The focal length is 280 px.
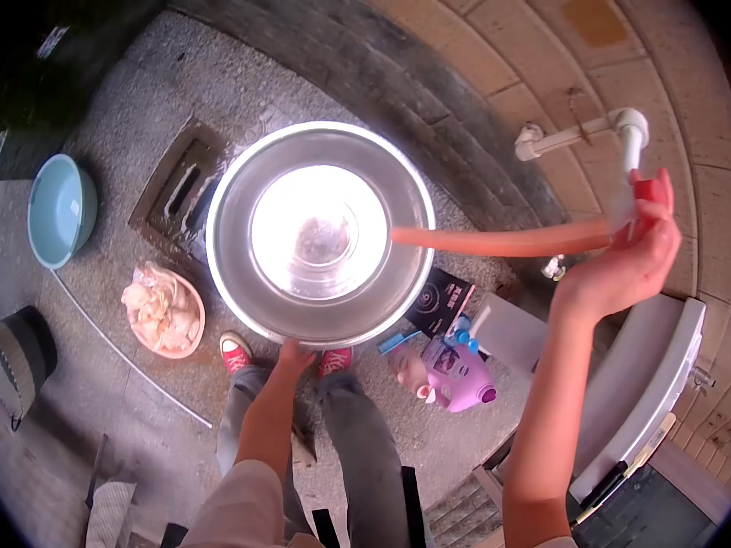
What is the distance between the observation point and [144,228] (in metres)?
0.665

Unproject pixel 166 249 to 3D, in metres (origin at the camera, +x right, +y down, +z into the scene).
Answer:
(-0.611, -0.080, 0.703)

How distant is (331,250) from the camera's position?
82.5 cm

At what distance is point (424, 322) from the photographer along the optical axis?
0.761 m

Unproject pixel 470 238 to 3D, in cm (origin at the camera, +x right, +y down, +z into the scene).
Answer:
(12.3, -4.2, 31.3)

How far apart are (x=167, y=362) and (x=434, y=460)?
1268 mm

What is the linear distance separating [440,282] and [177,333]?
74.0 centimetres

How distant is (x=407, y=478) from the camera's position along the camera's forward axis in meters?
0.441

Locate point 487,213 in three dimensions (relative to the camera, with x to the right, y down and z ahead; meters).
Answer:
(0.358, -0.180, 0.757)

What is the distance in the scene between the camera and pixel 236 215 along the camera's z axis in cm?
64.2

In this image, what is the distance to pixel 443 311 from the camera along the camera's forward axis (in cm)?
73.1

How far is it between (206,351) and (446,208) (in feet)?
3.013

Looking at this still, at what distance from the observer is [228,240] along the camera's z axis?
64.5 cm

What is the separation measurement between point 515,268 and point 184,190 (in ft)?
3.822

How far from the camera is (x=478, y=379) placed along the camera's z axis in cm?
71.7

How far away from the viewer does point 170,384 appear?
78.0 cm

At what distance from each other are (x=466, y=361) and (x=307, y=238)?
0.599 meters
